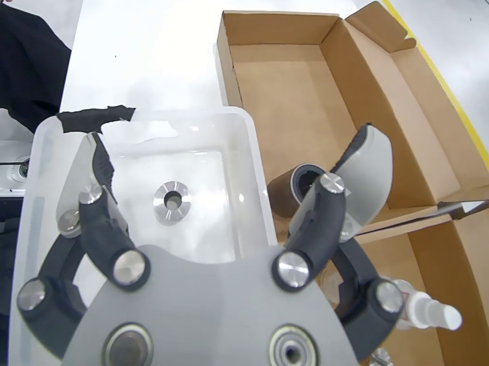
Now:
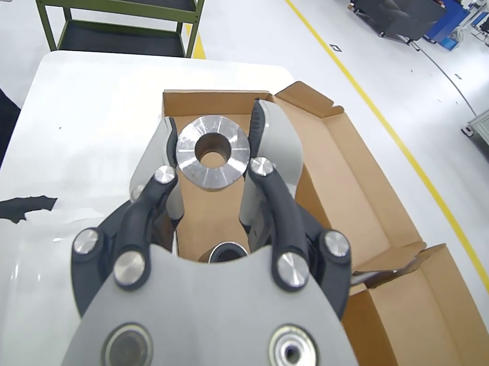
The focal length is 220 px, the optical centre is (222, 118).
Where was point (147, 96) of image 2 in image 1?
[200, 25]
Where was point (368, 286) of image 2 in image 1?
[452, 217]
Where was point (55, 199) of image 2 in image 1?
[133, 109]
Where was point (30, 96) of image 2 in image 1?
[81, 24]
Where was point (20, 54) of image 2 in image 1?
[55, 5]
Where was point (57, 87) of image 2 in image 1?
[107, 16]
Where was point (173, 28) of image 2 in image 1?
out of view
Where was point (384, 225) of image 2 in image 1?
[455, 167]
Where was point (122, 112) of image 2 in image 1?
[176, 40]
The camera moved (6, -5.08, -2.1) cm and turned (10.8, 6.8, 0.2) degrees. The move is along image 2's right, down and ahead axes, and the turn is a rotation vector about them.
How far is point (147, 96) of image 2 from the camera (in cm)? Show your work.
Match in image 1: (200, 25)
Lens distortion: small
Without the rotation = (200, 25) rotated by (-10.8, -6.8, -0.2) degrees = (175, 70)
Shift in x = 175 - 147 = 28 px
Pixels from centre = 175 - 222 = -47 px
Depth = (focal length * move right - pixels from centre * move ahead) / shift = (220 * 6 - (-47) * (-2.1)) / 28 = (1320 - 98.7) / 28 = 1221.3 / 28 = 43.6 cm
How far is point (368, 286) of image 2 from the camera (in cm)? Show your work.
Match in image 1: (452, 217)
Lens distortion: too large to triangulate
Depth ~ 25.8 cm
